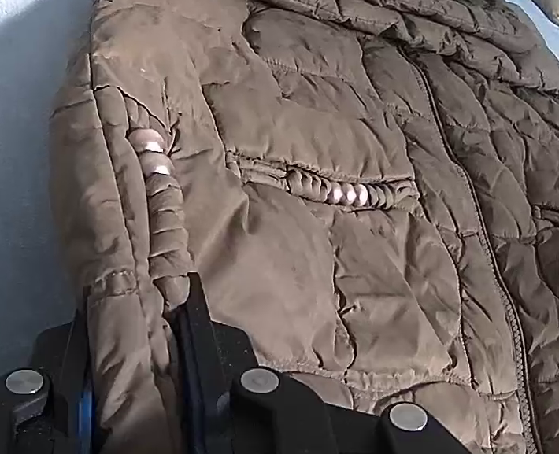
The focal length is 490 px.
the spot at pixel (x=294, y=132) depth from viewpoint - 251 mm.
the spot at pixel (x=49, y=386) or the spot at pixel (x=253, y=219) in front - The spot at pixel (x=49, y=386).
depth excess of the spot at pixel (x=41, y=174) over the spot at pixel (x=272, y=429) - 150 mm.
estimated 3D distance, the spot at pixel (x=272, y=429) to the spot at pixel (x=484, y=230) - 245 mm.
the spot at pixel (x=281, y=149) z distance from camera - 240 mm.
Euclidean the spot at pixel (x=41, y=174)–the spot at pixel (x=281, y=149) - 123 mm.
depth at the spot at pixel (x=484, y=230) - 282 mm.
